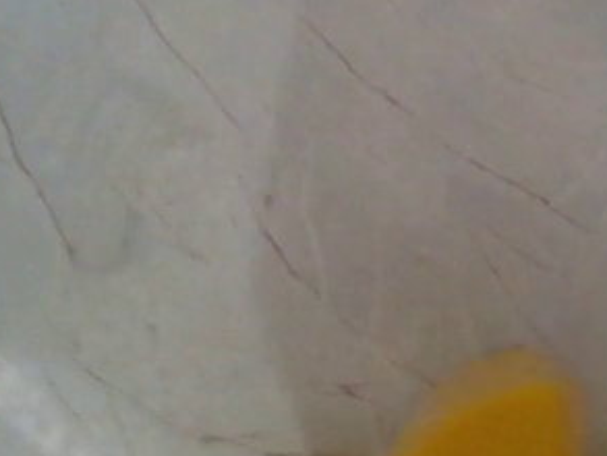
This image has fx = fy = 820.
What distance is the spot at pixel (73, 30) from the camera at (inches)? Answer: 4.3 in, roughly.
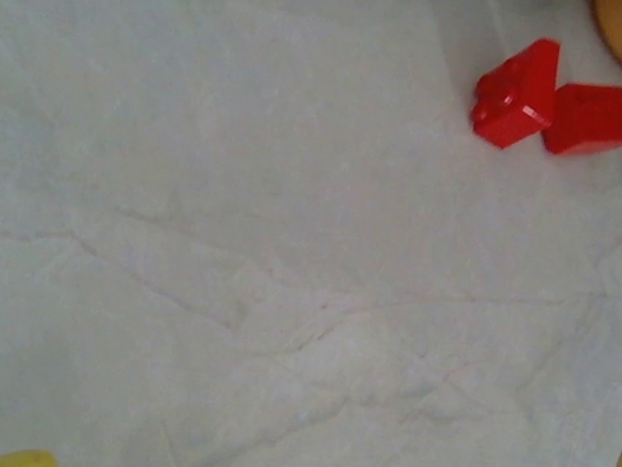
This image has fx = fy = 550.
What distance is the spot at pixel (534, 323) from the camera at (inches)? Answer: 10.2 in, roughly.
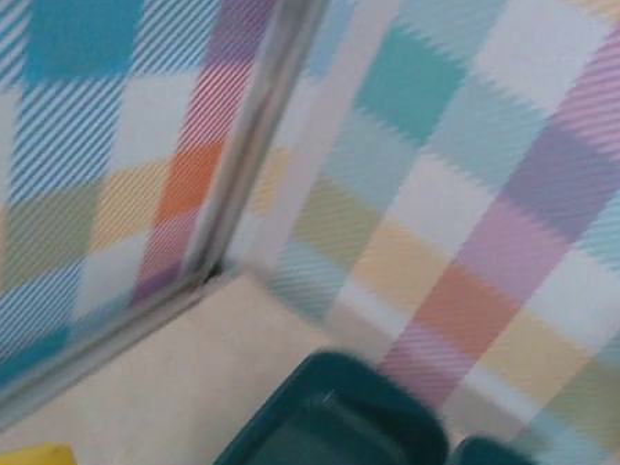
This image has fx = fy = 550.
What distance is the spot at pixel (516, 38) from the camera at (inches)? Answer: 18.8 in, roughly.
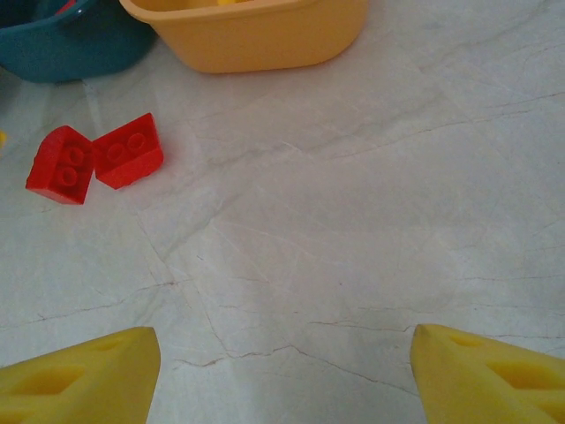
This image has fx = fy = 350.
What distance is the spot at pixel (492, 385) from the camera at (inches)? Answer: 2.4 in, roughly.
